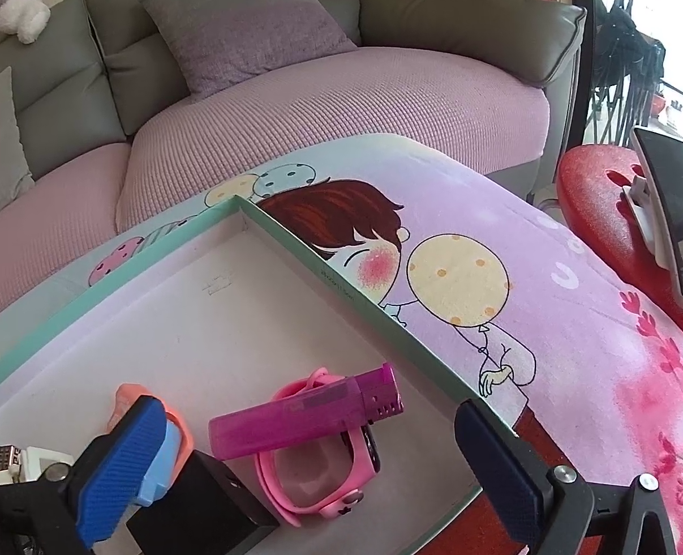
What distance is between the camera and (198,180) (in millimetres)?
380

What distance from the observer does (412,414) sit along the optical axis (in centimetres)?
14.6

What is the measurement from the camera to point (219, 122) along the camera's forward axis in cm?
45.1

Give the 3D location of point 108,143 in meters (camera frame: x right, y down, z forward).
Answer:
(-0.572, -0.349, 0.684)

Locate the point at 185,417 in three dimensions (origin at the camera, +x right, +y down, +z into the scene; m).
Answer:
(-0.080, 0.072, 0.156)

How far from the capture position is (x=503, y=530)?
103 millimetres

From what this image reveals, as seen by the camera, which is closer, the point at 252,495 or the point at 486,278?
the point at 252,495

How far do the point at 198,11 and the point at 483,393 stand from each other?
85.9cm

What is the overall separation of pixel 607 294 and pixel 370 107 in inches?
15.07

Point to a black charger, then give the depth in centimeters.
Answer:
[200, 520], 9.6 centimeters

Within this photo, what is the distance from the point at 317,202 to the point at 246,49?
1.895 feet

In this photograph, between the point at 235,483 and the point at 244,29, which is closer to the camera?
the point at 235,483

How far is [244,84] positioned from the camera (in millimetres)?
605

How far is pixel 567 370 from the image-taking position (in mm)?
142

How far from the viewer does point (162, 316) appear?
206mm

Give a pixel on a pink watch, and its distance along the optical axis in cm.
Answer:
[318, 475], 13.1 cm

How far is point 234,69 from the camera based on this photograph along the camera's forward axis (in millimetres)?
608

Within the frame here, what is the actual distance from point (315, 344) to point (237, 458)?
71 millimetres

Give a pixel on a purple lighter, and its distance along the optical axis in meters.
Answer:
[307,421], 0.122 meters

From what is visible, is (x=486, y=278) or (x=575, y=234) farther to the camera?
(x=575, y=234)
